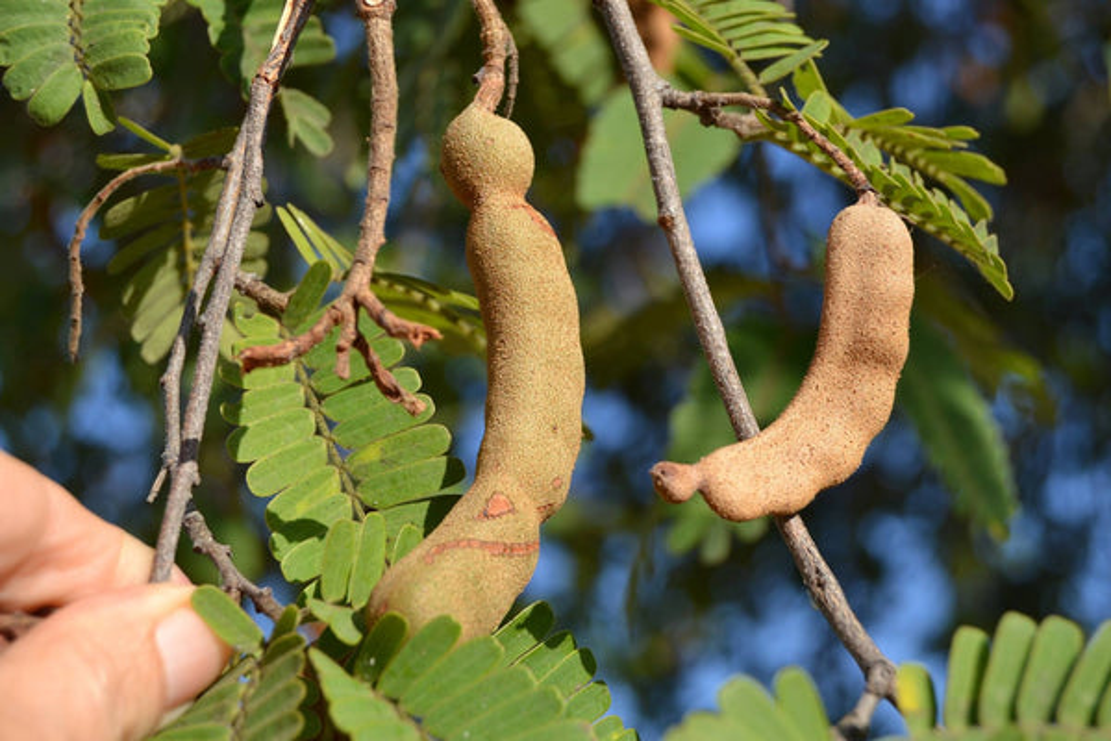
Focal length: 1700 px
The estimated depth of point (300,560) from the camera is 309 millimetres.
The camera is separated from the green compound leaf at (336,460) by 328 millimetres.
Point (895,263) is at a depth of 309 millimetres.
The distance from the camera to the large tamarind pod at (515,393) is 298 millimetres.
